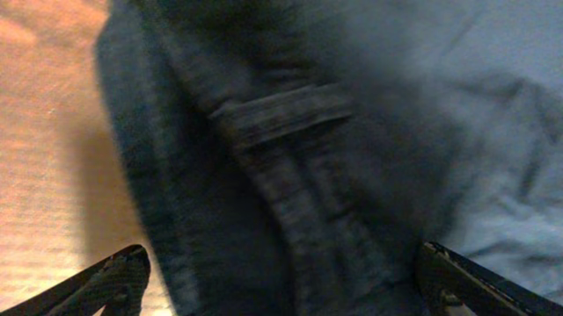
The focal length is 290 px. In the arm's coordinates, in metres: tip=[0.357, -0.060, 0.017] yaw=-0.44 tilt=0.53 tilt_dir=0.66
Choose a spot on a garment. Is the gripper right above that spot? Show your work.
Garment: at (297, 181)
Going straight down, the gripper lands at: (266, 240)
Gap right in the image ~ 0.013 m
Gap up in the image ~ 0.024 m
Image right, in the arm's axes = (cos(yaw), sin(yaw)) = (cos(-0.44), sin(-0.44)) = (0.905, -0.426)
Image up, in the arm's axes = (-sin(yaw), cos(yaw)) = (0.426, 0.905)
Move = gap right * image right + gap up * image up = 0.013 * (0.905, -0.426) + 0.024 * (0.426, 0.905) = (0.022, 0.016) m
Goal = tip + move = (0.357, -0.060) + (0.022, 0.016) = (0.379, -0.044) m
Length of the move = sqrt(0.022**2 + 0.016**2) = 0.027 m
Lined up (within 0.02 m)? 0.027 >= 0.02, so no
